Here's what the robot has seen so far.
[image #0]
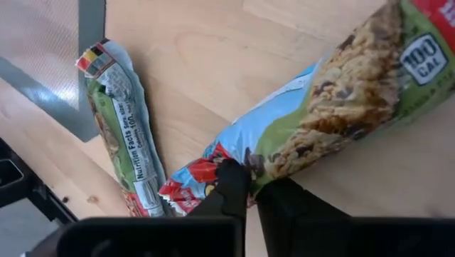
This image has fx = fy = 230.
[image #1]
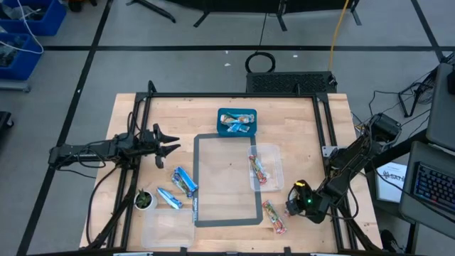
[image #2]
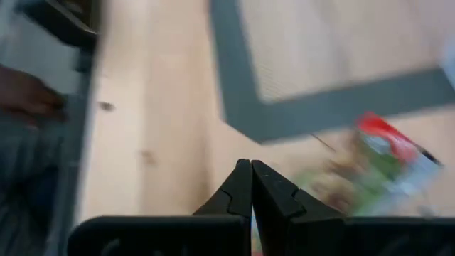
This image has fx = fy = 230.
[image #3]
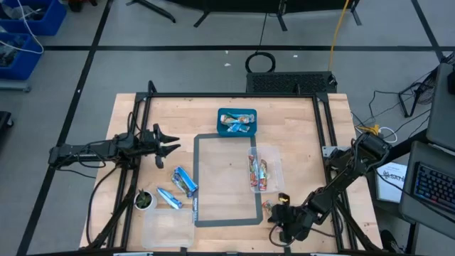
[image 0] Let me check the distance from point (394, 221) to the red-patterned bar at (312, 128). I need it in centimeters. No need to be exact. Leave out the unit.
4
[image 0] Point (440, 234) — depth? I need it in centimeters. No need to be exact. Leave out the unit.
3
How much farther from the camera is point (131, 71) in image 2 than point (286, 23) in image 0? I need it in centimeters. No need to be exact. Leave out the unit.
11
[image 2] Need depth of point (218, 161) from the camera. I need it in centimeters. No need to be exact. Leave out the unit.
15
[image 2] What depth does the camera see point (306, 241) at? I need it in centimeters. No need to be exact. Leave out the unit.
5
